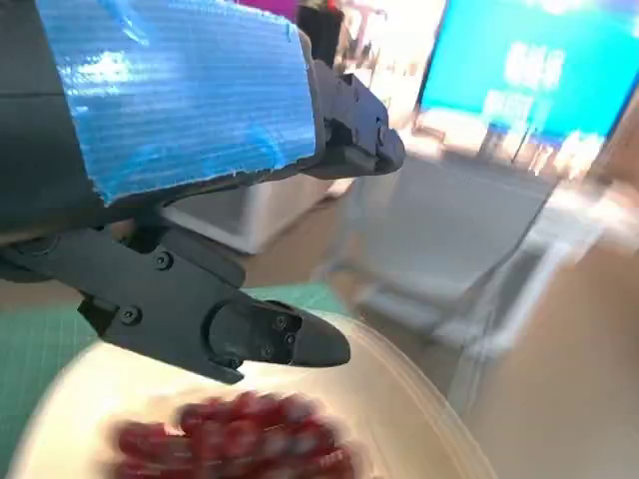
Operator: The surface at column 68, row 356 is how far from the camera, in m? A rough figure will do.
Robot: 0.29 m
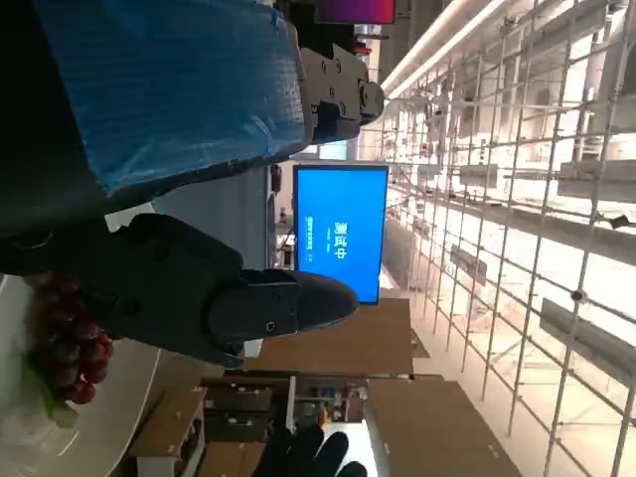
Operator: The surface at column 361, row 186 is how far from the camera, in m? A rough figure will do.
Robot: 1.54 m
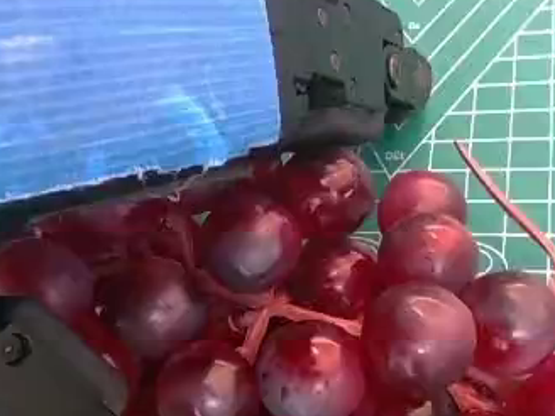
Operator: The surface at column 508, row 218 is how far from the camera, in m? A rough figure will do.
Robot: 0.16 m
